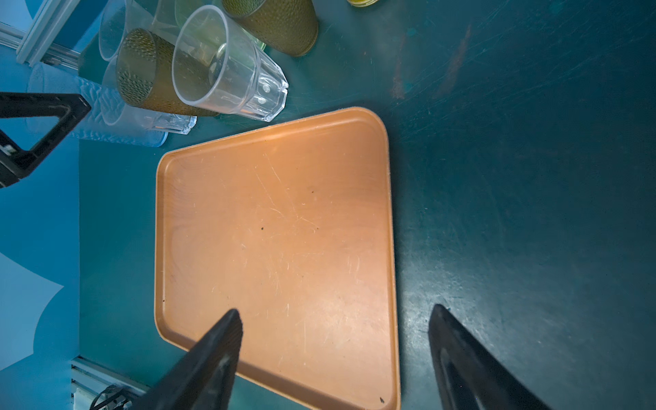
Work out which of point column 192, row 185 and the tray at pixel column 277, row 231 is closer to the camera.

The tray at pixel column 277, row 231.

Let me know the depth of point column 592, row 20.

About 6.0 inches.

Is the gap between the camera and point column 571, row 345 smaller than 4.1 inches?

Nope.

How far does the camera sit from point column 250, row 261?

About 11.2 inches.

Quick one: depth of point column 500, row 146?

About 6.8 inches.

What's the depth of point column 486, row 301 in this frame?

About 6.8 inches.

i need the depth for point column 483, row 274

About 6.9 inches.

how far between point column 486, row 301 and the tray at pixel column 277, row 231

About 8.0 inches.

